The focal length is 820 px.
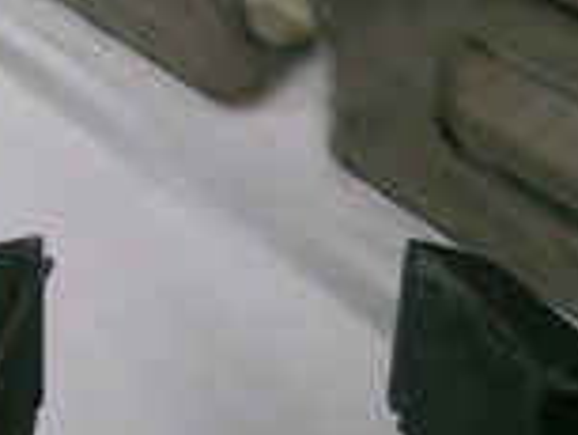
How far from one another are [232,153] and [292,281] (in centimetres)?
4.4

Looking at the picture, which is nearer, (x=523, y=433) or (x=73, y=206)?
(x=523, y=433)

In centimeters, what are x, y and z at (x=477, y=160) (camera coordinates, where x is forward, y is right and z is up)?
(18.4, 3.9, 1.2)

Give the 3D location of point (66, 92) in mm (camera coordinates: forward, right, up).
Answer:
(240, -67, 37)

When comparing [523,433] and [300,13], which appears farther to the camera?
[300,13]

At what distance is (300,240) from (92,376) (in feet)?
0.200

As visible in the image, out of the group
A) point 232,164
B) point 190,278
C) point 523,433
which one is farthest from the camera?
point 232,164

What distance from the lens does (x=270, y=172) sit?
0.722ft

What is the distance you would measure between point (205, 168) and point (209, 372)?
6.0cm

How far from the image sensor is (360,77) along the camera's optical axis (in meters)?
0.193

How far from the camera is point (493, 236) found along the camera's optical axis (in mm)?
196

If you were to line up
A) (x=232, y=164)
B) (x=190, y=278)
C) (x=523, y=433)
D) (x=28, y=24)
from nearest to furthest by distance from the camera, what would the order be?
(x=523, y=433) < (x=190, y=278) < (x=232, y=164) < (x=28, y=24)

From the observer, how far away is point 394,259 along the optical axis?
20.4cm

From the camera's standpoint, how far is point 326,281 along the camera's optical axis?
200mm

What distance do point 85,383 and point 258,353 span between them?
4.1 centimetres

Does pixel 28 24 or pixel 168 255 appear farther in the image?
pixel 28 24

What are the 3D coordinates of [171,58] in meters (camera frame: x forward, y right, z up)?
(0.234, -0.034, 0.045)

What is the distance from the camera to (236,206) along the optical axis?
21.4cm

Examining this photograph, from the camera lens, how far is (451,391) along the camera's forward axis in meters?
0.091

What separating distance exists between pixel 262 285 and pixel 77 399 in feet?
0.169

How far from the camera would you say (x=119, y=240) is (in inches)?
8.19

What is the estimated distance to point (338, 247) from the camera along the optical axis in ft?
0.675
